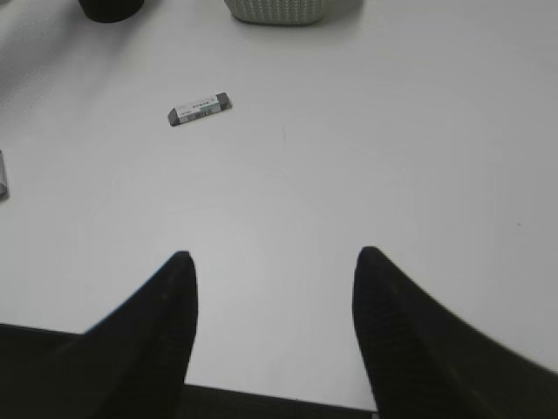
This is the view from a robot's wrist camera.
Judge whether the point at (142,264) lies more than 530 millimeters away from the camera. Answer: nope
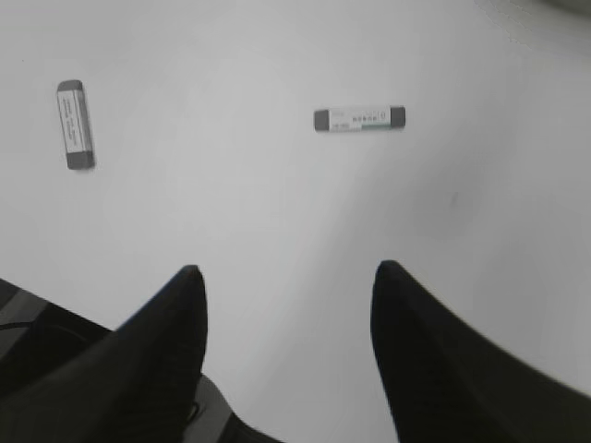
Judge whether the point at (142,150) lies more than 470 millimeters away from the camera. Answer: nope
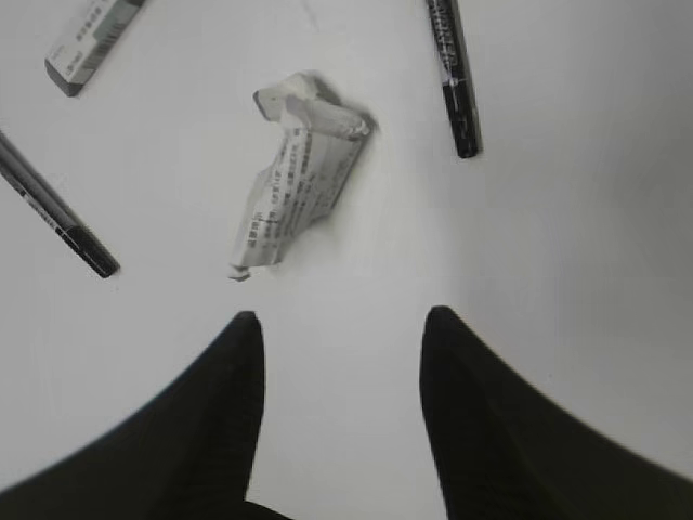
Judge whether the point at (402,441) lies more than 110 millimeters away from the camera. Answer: yep
